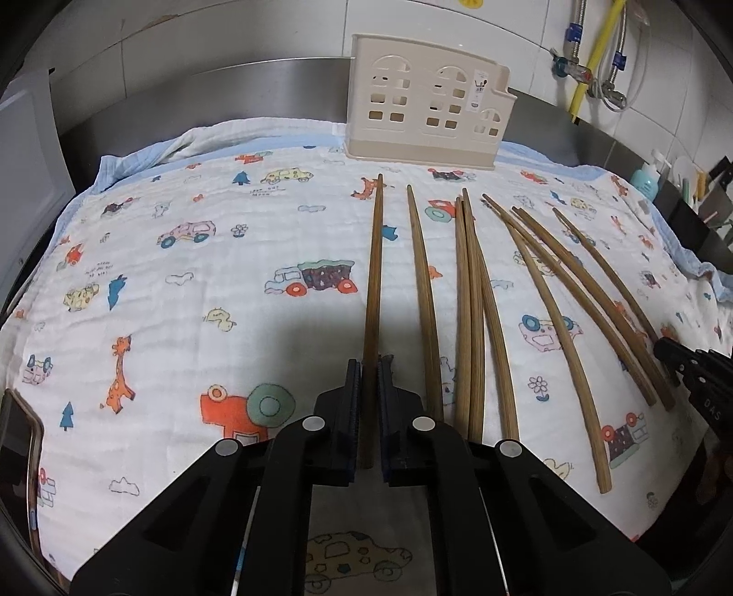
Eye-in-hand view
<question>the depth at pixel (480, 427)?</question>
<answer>around 0.114 metres</answer>
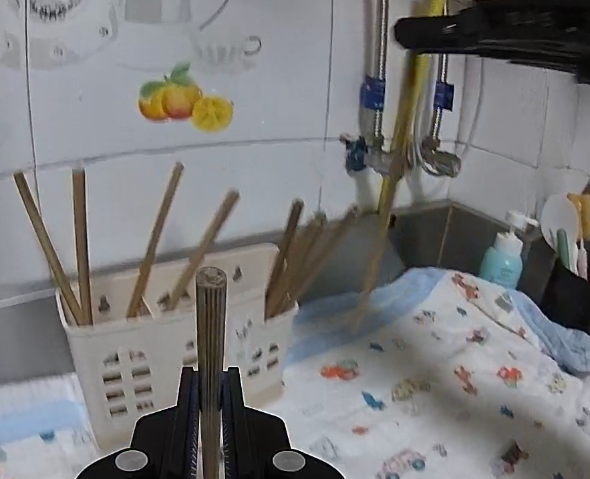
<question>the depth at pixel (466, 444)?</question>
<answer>around 0.356 metres</answer>
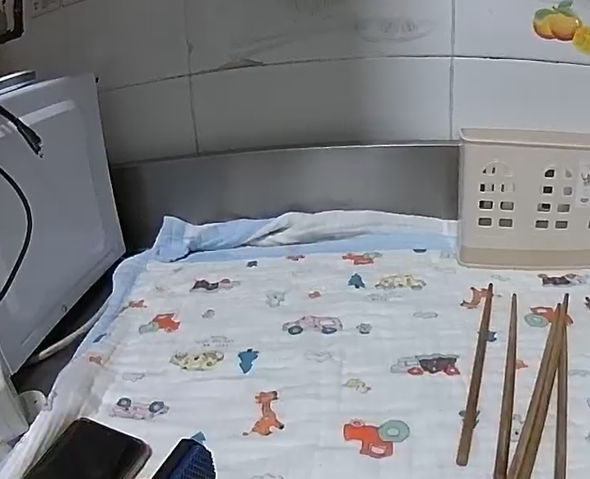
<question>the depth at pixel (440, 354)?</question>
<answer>around 0.393 metres</answer>
